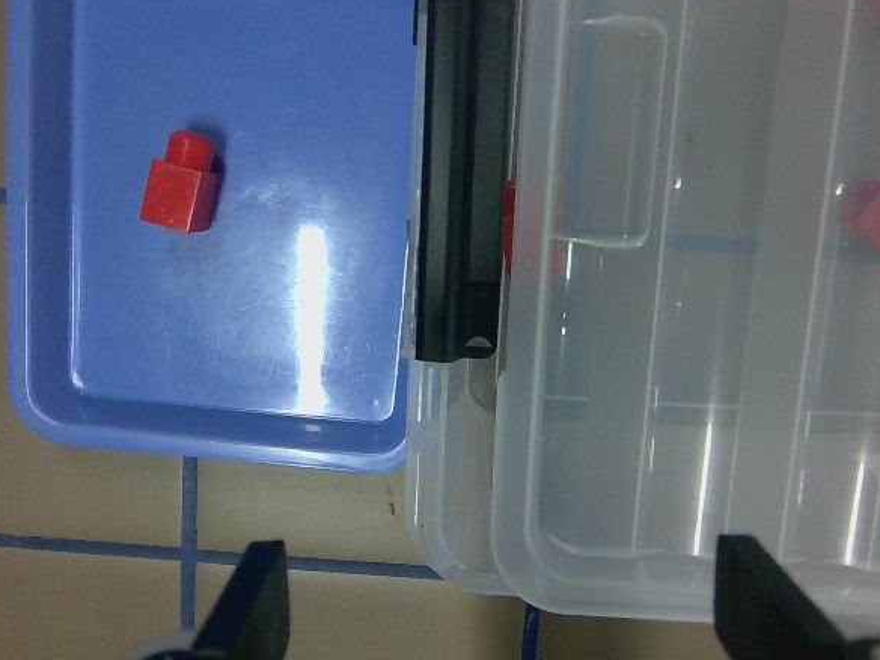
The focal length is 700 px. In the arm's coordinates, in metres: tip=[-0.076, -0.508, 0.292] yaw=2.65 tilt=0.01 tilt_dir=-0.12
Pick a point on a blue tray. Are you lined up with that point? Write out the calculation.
Blue tray: pixel (139, 344)
Where the gripper would land: (467, 337)
Offset right in the picture ≈ -0.214 m
Offset up in the picture ≈ -0.001 m
Picture right, in the arm's axes = (cos(yaw), sin(yaw)) = (cos(2.65), sin(2.65)) = (-0.882, 0.472)
Picture up, in the arm's axes = (-sin(yaw), cos(yaw)) = (-0.472, -0.882)
Move = offset right × picture right + offset up × picture up = -0.214 × (-0.882, 0.472) + (-0.001) × (-0.472, -0.882) = (0.189, -0.100) m
New position = tip + move = (-0.076, -0.508) + (0.189, -0.100) = (0.113, -0.608) m
Length of the move = √(0.189² + (-0.100)²) = 0.214 m
Lined up (within 0.02 m)? 0.214 ≥ 0.02, so no
